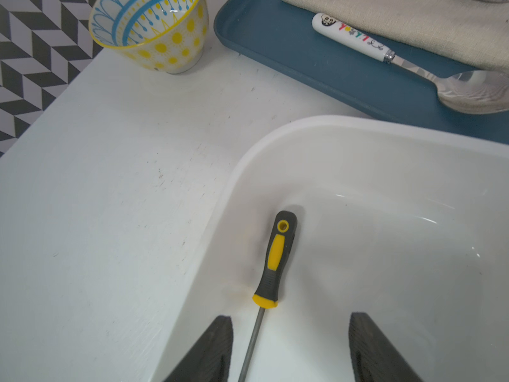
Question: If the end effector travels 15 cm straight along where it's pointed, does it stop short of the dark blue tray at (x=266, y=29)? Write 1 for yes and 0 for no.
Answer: 1

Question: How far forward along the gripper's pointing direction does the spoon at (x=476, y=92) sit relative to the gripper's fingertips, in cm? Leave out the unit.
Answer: 10.6

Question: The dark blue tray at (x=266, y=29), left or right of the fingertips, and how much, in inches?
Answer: 0.6 left

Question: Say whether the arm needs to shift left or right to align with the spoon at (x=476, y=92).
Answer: right

